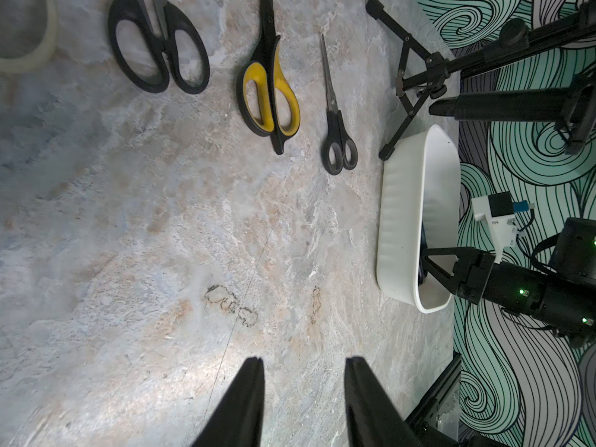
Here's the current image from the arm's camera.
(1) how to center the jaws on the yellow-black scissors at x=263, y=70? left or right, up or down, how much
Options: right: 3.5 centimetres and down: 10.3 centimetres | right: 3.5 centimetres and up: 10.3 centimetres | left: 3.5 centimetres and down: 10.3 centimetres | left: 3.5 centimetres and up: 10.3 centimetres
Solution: left: 3.5 centimetres and up: 10.3 centimetres
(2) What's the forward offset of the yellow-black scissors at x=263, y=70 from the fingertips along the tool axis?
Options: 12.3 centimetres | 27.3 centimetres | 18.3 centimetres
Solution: 18.3 centimetres
